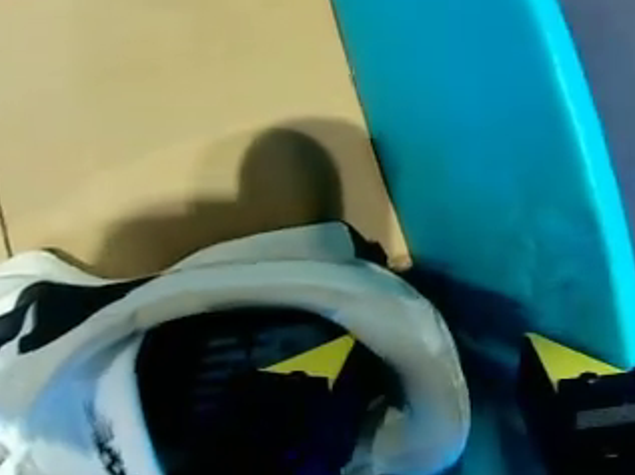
1. Can you tell how far the box wall at pixel <467, 73> is from the camera?
10.7cm
2. Give the depth of pixel <587, 231> relative to the camera.
8.2cm
3. For this image, determine the depth of pixel <531, 187>.
9.7cm
